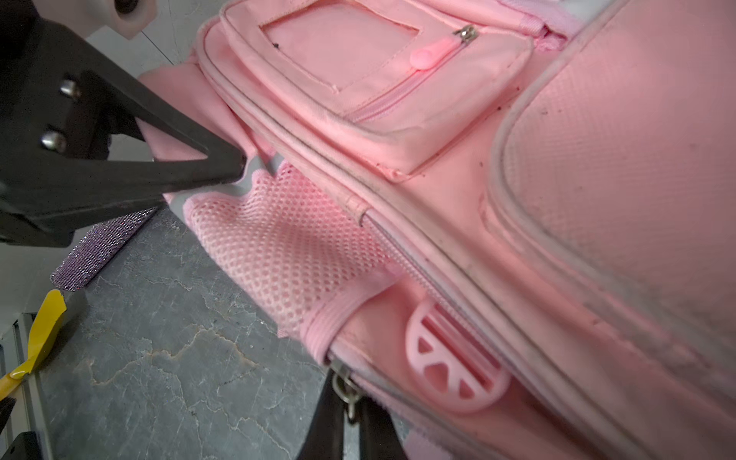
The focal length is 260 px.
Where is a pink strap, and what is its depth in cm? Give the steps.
Location: (328, 317)
Opposite edges: (306, 348), (379, 267)
Size in the image = sqrt((379 - 306)^2 + (348 - 267)^2) = 109 px
Real size ≈ 3.4 cm
Depth = focal length * real size / size in the image = 260 * 3.4 / 109 = 8.1 cm
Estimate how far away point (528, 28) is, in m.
0.140
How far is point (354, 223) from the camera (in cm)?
10.4
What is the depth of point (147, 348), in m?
0.259
